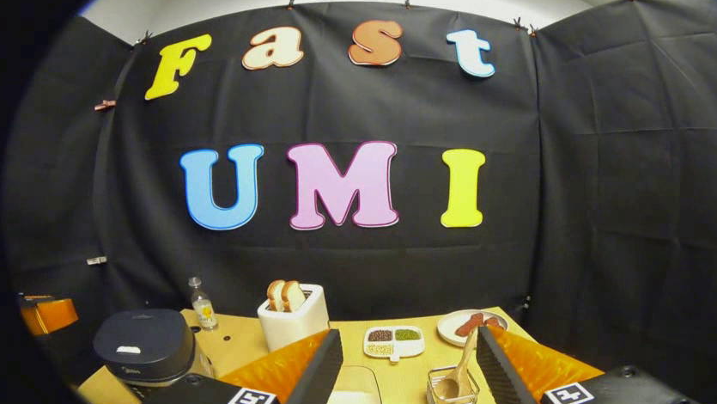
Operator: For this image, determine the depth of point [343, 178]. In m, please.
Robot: 0.886 meters.
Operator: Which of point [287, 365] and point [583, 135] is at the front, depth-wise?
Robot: Point [287, 365].
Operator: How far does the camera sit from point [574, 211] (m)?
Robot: 0.751 meters.
